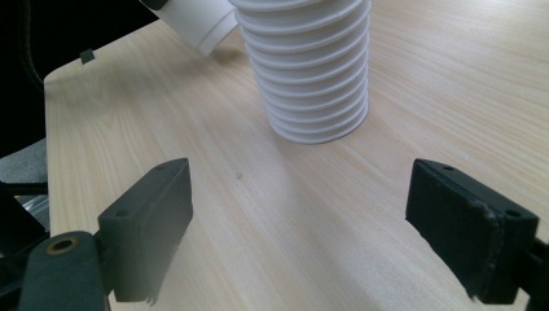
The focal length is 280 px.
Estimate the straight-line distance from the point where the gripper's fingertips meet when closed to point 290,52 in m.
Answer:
0.086

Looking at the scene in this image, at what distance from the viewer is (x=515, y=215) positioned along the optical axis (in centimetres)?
6.4

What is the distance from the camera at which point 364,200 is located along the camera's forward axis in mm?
184

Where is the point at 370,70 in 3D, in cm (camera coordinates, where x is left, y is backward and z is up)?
(-9.3, -27.0, 8.1)

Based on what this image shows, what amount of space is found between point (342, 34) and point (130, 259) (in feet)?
0.509

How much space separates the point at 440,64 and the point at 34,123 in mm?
1309

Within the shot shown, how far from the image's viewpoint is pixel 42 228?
43.9 centimetres

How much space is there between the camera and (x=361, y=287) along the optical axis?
0.497 feet

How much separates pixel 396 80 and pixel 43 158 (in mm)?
1611

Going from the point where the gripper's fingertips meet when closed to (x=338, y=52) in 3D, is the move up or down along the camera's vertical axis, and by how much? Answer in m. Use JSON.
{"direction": "up", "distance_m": 0.069}

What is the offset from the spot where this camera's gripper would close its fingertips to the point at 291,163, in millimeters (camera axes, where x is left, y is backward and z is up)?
(-5, -105, 0)

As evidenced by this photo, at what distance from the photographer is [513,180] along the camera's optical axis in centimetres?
17.1

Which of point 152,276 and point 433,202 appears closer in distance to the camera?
point 152,276

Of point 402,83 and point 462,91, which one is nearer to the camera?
point 462,91

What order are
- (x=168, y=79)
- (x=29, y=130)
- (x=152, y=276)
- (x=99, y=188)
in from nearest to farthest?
(x=152, y=276)
(x=99, y=188)
(x=168, y=79)
(x=29, y=130)

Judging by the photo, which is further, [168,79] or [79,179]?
[168,79]

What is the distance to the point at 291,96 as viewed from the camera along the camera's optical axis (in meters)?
0.193

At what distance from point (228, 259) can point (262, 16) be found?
0.147 m

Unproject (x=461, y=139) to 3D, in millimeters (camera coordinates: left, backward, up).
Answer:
(-133, -198, 11)

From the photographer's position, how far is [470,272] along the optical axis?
2.80 inches

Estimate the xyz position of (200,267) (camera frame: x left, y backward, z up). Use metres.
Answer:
(0.047, -0.179, -0.072)

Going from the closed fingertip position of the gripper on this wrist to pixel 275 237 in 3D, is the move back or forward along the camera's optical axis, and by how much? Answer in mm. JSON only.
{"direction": "forward", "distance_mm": 69}

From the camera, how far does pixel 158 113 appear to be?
1.000ft

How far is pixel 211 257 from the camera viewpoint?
182mm

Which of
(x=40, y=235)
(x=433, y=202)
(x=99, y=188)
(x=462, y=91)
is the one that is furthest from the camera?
(x=40, y=235)

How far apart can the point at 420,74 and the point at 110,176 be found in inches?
11.61

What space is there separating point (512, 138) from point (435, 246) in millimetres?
160
